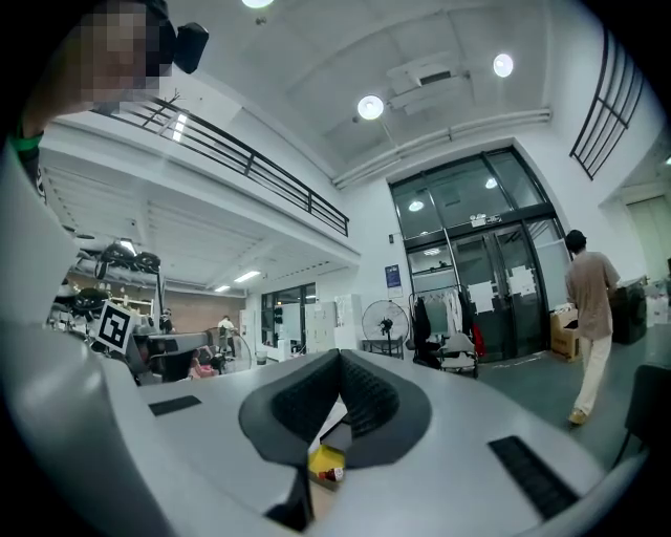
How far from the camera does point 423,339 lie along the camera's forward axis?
2.67 m

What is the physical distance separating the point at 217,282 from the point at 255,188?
4169 millimetres

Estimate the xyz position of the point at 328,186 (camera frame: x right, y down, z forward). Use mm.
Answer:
(-279, -2364, 4070)

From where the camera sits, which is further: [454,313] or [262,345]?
[262,345]

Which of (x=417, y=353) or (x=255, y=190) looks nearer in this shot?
(x=255, y=190)

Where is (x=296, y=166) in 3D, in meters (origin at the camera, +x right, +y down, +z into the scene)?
(-0.965, -2.387, 3.142)

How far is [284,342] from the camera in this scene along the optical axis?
4.60 meters

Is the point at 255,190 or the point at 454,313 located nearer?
the point at 255,190

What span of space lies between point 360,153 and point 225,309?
25.988 feet

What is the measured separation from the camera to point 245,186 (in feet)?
5.36

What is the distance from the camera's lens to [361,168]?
3.77 m

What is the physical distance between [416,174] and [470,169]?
142.4 cm

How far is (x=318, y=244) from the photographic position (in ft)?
8.78

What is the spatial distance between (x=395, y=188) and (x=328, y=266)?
2.91 m

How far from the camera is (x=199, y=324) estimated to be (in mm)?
4935

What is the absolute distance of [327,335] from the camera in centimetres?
345.6

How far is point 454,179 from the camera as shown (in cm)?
310.9
